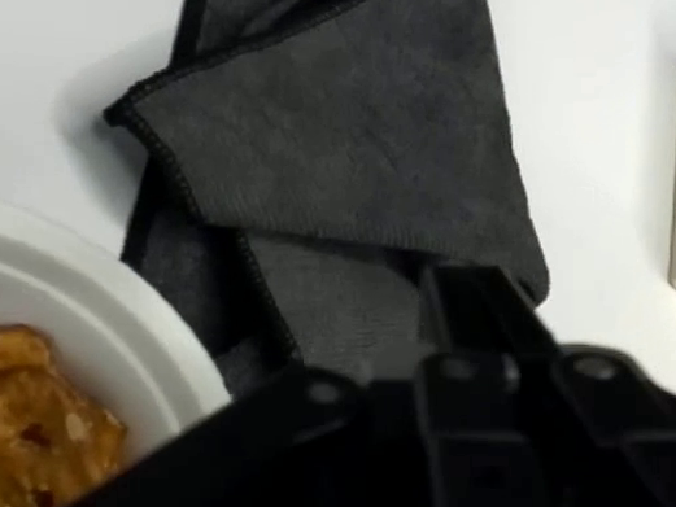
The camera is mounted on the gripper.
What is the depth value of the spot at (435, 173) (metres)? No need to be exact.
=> Roughly 0.32 m
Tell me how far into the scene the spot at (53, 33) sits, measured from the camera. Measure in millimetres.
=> Roughly 289 mm
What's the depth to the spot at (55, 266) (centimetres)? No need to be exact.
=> Roughly 21 cm
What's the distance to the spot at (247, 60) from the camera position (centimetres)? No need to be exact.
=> Roughly 29 cm
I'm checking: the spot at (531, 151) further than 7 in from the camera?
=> Yes
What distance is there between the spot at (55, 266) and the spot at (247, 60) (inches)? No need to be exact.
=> Roughly 4 in
